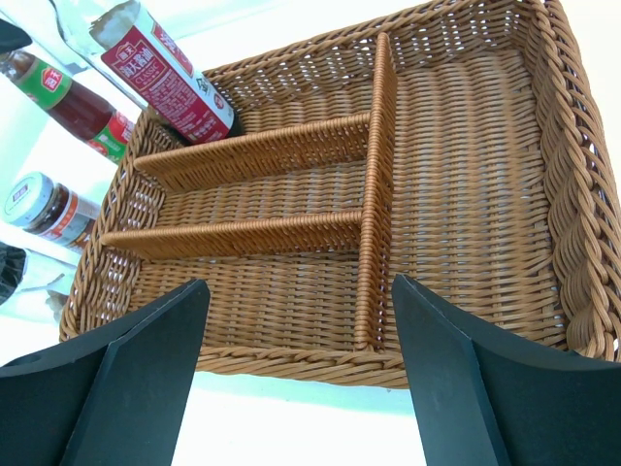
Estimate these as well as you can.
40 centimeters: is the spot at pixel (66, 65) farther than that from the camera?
yes

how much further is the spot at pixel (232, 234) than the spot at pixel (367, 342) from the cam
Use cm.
8.4 centimeters

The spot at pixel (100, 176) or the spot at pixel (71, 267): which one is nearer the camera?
the spot at pixel (71, 267)

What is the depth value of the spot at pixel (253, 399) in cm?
29.0 centimeters

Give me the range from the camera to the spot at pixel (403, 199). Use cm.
29.8 centimeters

